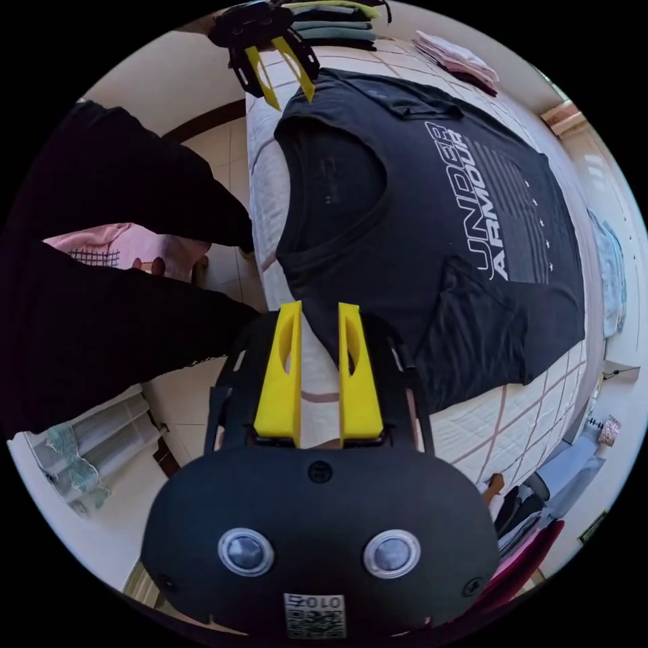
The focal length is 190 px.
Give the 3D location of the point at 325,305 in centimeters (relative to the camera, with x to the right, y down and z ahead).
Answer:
(0.0, -2.3, 17.7)

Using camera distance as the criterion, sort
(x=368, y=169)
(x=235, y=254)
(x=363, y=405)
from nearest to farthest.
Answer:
(x=363, y=405) → (x=368, y=169) → (x=235, y=254)

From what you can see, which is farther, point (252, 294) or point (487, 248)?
point (252, 294)

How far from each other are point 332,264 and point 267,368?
12.4cm

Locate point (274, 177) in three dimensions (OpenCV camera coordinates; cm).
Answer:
(-5.7, -16.8, 16.4)

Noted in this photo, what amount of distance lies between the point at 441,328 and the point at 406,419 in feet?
0.474

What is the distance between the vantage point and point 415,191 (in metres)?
0.158

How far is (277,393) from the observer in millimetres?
71

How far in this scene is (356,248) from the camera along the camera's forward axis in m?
0.166

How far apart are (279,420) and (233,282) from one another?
2.387 ft

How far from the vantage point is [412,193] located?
158 mm

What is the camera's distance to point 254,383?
74 mm

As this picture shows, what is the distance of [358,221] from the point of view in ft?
0.523

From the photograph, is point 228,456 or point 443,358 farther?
point 443,358

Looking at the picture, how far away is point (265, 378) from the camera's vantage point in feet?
0.248

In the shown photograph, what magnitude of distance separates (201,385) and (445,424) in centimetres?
86.0

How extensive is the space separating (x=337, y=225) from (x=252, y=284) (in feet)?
1.932

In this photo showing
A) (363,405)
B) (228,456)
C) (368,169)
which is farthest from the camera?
(368,169)

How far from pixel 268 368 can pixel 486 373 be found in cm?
24.6

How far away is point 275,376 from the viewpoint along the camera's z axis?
76mm

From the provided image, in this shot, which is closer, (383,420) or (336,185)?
(383,420)

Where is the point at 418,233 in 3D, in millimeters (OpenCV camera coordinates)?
(95, -98, 163)

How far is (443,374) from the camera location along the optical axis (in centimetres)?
17.5
